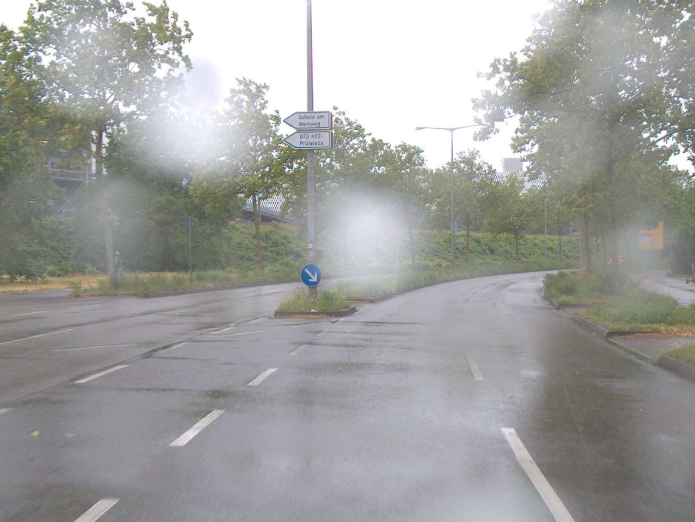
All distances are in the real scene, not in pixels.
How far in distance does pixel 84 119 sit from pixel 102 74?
3.76 meters

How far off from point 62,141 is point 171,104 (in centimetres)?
406

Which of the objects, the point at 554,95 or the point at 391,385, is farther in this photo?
the point at 554,95

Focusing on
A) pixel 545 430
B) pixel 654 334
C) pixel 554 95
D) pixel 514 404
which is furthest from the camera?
pixel 554 95

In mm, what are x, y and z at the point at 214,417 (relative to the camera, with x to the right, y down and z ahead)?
(-1227, 1371, 7288)

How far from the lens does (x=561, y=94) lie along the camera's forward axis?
88.1 feet

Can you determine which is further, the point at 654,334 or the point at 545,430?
the point at 654,334

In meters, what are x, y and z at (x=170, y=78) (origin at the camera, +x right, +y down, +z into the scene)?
(-6.16, -6.06, 27.50)

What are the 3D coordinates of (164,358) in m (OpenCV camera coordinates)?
(-2.60, 1.32, 11.27)

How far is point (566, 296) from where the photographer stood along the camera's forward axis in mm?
25361

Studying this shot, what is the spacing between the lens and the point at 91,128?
25.9 m

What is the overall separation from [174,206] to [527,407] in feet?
205

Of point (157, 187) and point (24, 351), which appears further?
point (157, 187)

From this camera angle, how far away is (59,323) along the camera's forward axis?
17.2 meters

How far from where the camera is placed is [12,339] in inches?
535

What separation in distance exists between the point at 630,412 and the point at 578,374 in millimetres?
2589

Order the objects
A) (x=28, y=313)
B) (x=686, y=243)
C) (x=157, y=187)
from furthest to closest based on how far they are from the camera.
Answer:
(x=157, y=187) → (x=686, y=243) → (x=28, y=313)

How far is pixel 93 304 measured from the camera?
23660 millimetres

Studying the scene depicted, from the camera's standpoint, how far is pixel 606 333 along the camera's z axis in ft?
53.7

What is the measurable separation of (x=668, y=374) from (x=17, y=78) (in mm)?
23464

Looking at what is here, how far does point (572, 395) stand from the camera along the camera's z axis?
343 inches

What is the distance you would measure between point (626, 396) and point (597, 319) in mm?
9651

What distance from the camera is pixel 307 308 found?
2042 centimetres
